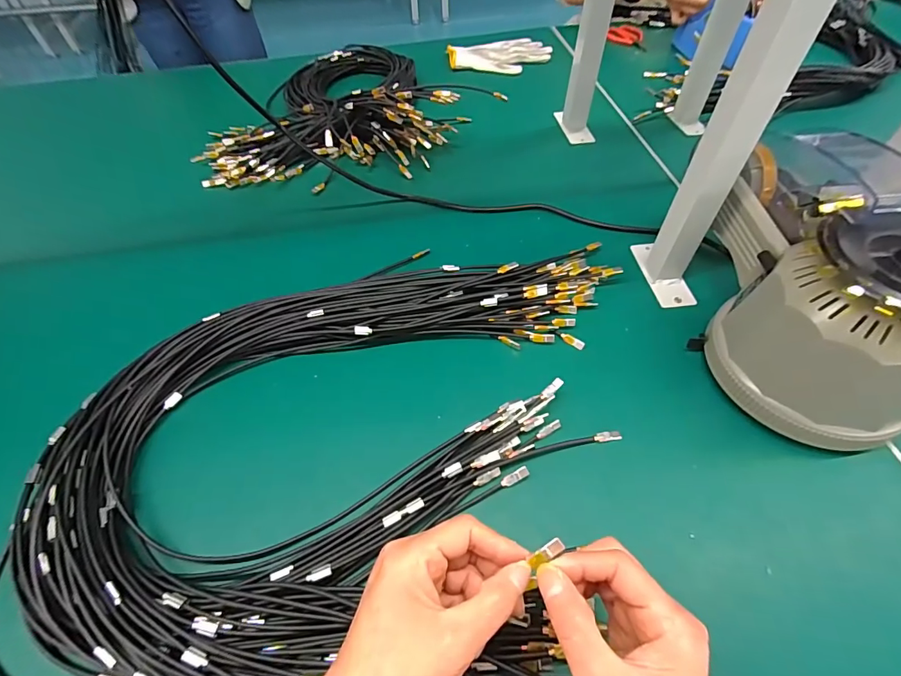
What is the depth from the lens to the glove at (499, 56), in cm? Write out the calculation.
Edges: (448, 62), (552, 52)
Actual size parallel to the image plane: about 20.8 cm
Apparent size = sqrt((552 - 448)^2 + (62 - 52)^2) = 104 px
Focal length: about 430 px
Depth = focal length * actual size / apparent size = 430 * 20.8 / 104 = 86.0 cm
